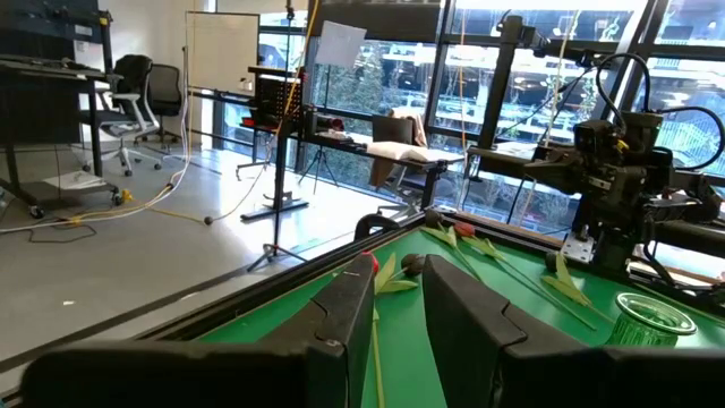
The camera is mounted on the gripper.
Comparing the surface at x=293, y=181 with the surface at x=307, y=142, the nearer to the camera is the surface at x=307, y=142.
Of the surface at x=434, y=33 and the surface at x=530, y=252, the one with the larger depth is the surface at x=434, y=33.
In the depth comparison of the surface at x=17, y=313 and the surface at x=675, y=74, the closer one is the surface at x=17, y=313.
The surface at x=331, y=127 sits 9 feet from the camera.
